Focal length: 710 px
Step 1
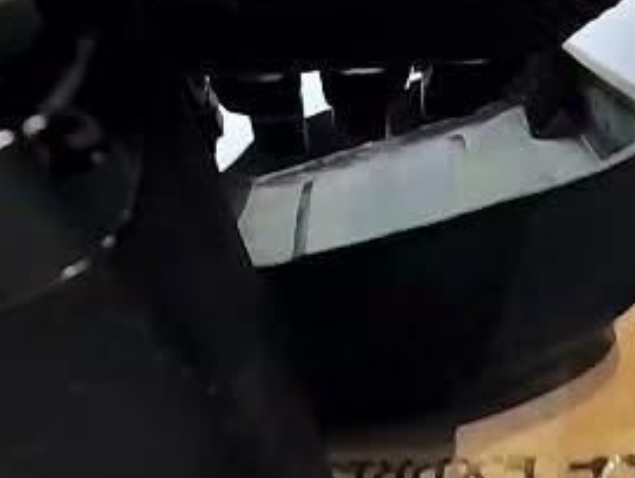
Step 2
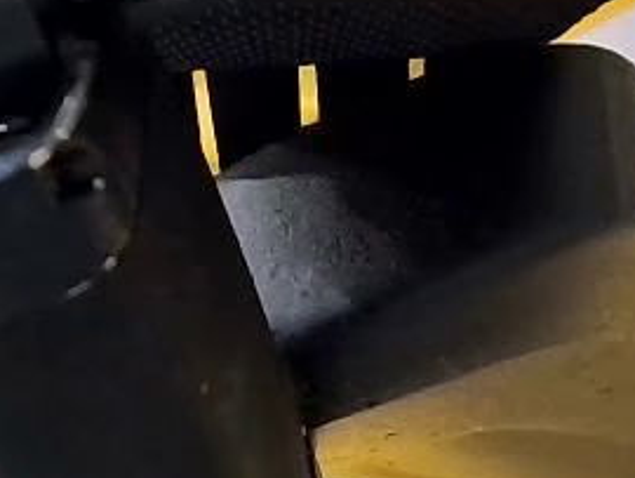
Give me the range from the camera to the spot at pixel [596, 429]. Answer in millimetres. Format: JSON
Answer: {"answer_mm": 110}
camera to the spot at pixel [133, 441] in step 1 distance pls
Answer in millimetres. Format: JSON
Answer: {"answer_mm": 62}
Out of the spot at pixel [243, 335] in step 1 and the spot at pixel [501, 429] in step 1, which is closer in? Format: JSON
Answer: {"answer": "spot at pixel [243, 335] in step 1"}
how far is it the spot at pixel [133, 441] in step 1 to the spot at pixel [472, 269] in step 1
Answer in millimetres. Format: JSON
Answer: {"answer_mm": 57}
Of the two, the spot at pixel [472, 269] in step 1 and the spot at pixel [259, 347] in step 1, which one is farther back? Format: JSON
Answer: {"answer": "spot at pixel [472, 269] in step 1"}
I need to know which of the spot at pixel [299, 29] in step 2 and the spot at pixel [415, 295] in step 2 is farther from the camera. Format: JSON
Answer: {"answer": "spot at pixel [415, 295] in step 2"}
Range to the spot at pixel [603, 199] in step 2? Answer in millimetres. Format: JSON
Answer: {"answer_mm": 90}
